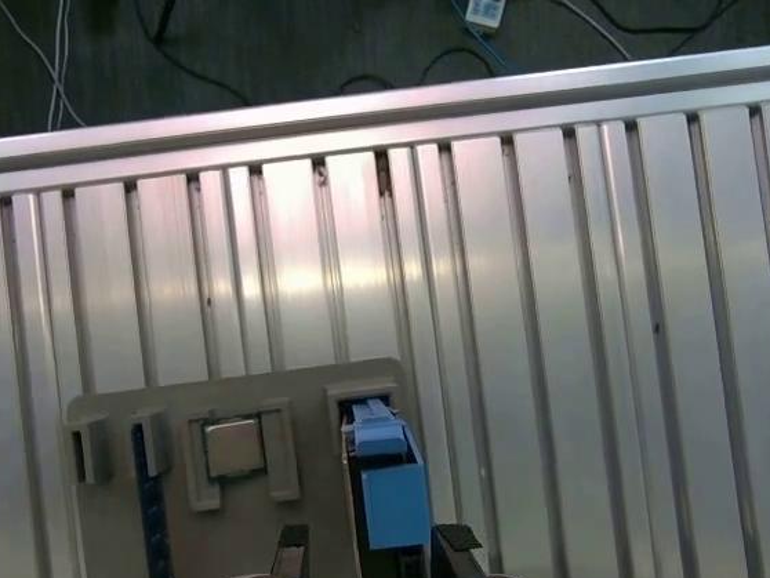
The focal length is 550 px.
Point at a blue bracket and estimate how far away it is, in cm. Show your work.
Location: (388, 455)
Opposite edges: (362, 478), (423, 467)
Apparent size = √((423 − 362)² + (478 − 467)²) = 62 px
True size ≈ 2.0 cm
Depth = focal length × true size / apparent size = 550 × 2.0 / 62 = 17.7 cm
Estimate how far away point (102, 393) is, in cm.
33.4
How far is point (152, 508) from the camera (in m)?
0.32
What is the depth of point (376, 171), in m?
0.34
